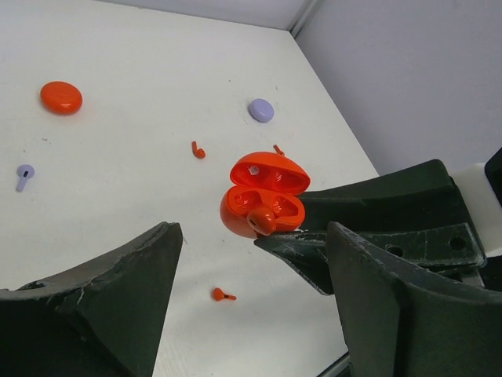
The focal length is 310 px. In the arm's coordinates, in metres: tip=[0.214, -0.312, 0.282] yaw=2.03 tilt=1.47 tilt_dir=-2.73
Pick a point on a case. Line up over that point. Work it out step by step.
Case: at (263, 196)
Spot straight below the gripper: (139, 320)
Offset right in the picture ≈ 0.012 m
Offset up in the picture ≈ 0.026 m
Picture right, in the arm's axes = (cos(yaw), sin(yaw)) = (cos(2.03), sin(2.03)) = (-0.443, 0.896)
Picture up, in the arm's axes = (-sin(yaw), cos(yaw)) = (-0.896, -0.443)
Move = offset right × picture right + offset up × picture up = 0.012 × (-0.443, 0.896) + 0.026 × (-0.896, -0.443) = (-0.029, -0.001) m
New position = tip + move = (0.214, -0.312) + (-0.029, -0.001) = (0.185, -0.313) m
Distance to move = √((-0.029)² + (-0.001)²) = 0.029 m
Lined up before moving (within 0.02 m)? 0.029 ≥ 0.02, so no
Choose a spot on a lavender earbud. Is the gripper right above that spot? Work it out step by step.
Lavender earbud: at (24, 176)
Spot straight below the gripper: (139, 320)
Offset right in the picture ≈ -0.161 m
Offset up in the picture ≈ 0.139 m
Picture right, in the arm's axes = (cos(yaw), sin(yaw)) = (cos(2.03), sin(2.03)) = (-0.443, 0.896)
Picture up, in the arm's axes = (-sin(yaw), cos(yaw)) = (-0.896, -0.443)
Move = offset right × picture right + offset up × picture up = -0.161 × (-0.443, 0.896) + 0.139 × (-0.896, -0.443) = (-0.053, -0.206) m
New position = tip + move = (0.214, -0.312) + (-0.053, -0.206) = (0.161, -0.518) m
Distance to move = √((-0.053)² + (-0.206)²) = 0.213 m
Lined up (within 0.02 m)? 0.213 ≥ 0.02, so no
